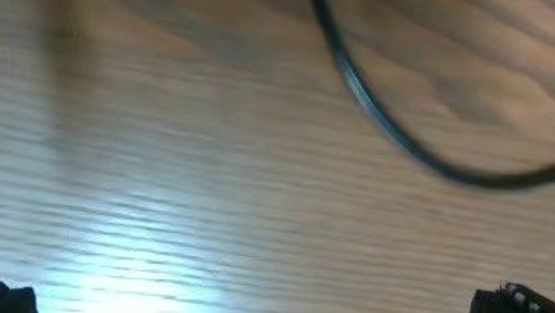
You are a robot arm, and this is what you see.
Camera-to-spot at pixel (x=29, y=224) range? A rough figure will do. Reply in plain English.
By my estimate, the spot at pixel (x=29, y=224) is 151 mm from the camera.
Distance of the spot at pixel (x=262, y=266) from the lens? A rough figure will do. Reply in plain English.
The spot at pixel (x=262, y=266) sits 174 mm from the camera.
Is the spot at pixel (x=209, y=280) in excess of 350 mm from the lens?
no
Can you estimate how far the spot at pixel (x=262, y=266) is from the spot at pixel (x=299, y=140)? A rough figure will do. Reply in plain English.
The spot at pixel (x=262, y=266) lies at a distance from the spot at pixel (x=299, y=140) of about 46 mm.
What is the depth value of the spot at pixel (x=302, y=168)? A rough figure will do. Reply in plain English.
The range from the camera to the spot at pixel (x=302, y=168) is 169 mm.
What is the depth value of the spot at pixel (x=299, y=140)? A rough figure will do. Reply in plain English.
Relative to the camera, the spot at pixel (x=299, y=140) sits at a depth of 166 mm.
